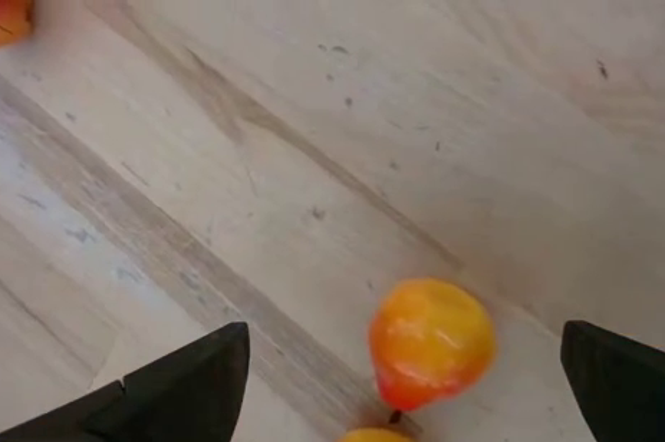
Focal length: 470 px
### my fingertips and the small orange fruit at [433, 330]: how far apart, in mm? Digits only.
7

